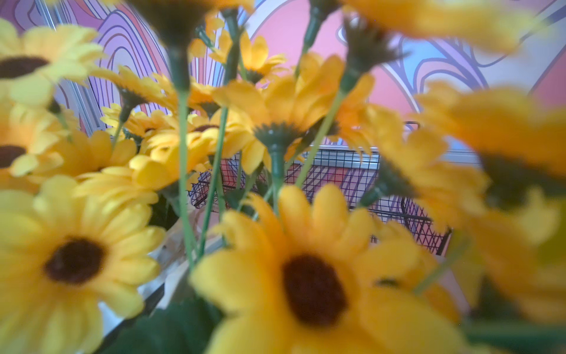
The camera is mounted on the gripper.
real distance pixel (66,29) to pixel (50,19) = 627 mm
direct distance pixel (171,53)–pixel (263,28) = 367 mm
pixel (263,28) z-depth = 357 mm
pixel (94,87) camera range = 552 mm
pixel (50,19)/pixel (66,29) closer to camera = pixel (66,29)
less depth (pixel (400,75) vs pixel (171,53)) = pixel (171,53)
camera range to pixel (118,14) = 456 mm
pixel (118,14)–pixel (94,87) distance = 206 mm
